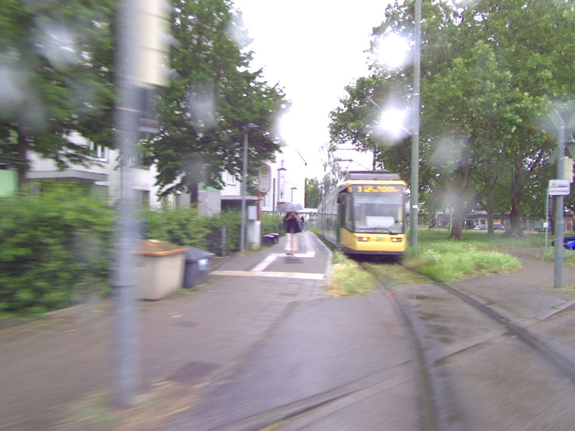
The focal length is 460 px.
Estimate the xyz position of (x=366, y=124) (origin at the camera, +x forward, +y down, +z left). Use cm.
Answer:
(2567, -474, -421)

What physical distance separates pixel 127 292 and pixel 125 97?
4796 mm

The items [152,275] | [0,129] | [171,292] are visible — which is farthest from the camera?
[0,129]

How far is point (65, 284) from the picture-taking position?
6699 millimetres

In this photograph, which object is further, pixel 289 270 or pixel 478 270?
pixel 478 270

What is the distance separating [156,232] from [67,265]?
2.98 metres

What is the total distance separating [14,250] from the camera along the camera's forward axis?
5962 millimetres

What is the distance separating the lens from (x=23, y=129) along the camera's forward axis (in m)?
7.83

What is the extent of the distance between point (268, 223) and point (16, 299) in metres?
19.8

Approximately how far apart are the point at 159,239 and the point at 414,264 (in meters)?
9.22

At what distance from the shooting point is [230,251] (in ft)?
53.2

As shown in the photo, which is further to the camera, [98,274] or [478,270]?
[478,270]

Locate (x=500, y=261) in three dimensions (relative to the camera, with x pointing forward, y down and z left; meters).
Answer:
(14.58, 1.35, -6.34)

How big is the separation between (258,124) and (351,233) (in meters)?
5.07

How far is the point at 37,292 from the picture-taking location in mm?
6188

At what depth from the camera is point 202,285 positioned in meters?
9.20

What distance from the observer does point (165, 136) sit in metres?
17.4

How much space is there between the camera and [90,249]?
6.88m

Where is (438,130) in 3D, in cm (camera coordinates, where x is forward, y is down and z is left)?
(2237, -382, -696)

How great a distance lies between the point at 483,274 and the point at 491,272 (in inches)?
23.2

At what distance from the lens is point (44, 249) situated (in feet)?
20.2

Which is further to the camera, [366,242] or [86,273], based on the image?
[366,242]

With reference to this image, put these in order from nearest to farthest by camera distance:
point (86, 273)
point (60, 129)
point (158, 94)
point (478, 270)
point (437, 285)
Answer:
point (158, 94)
point (86, 273)
point (60, 129)
point (437, 285)
point (478, 270)
